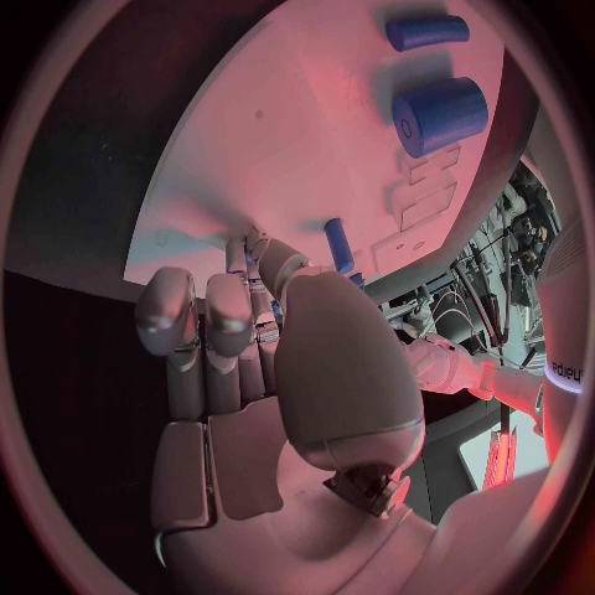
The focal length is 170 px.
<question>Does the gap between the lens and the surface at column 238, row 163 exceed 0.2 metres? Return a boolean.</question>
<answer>False</answer>
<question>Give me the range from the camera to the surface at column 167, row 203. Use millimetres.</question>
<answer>~92 millimetres</answer>
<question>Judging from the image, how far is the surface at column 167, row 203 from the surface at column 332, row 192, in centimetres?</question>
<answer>~12.8 centimetres</answer>
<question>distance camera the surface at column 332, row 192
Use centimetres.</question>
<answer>~12.6 centimetres</answer>
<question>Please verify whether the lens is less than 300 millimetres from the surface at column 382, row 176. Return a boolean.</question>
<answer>True</answer>
